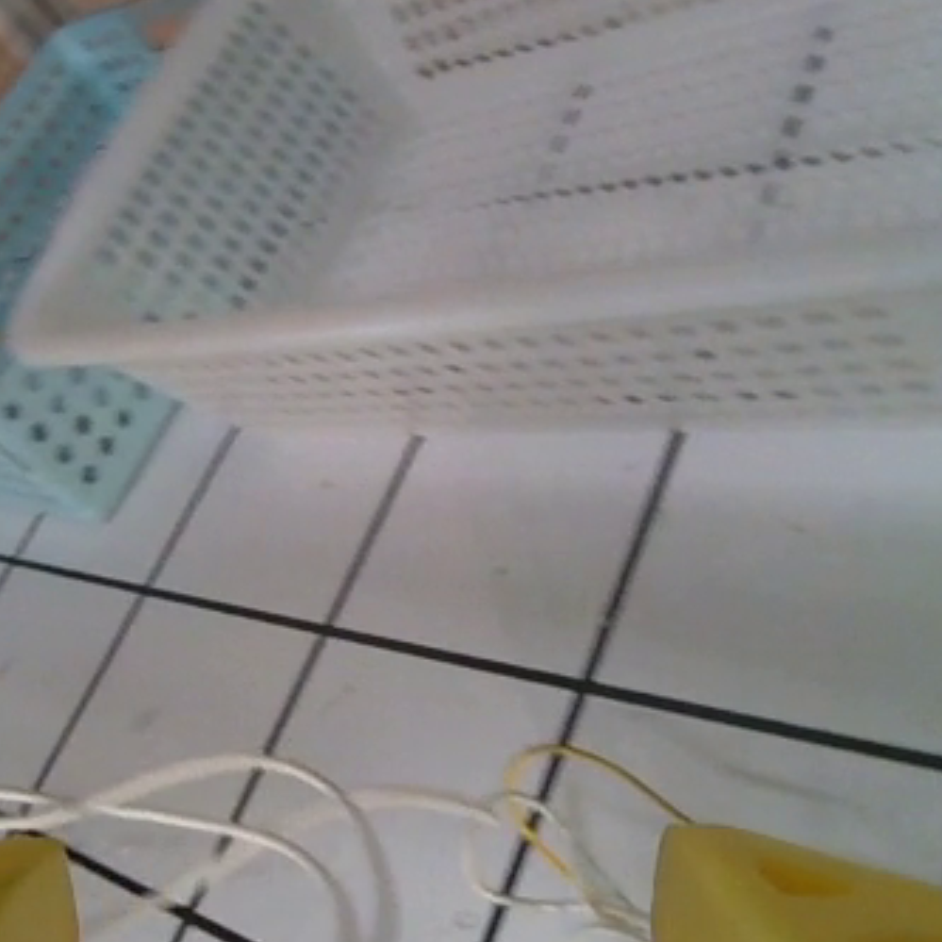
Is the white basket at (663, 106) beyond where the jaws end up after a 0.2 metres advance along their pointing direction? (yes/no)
yes

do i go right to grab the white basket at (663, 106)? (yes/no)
yes

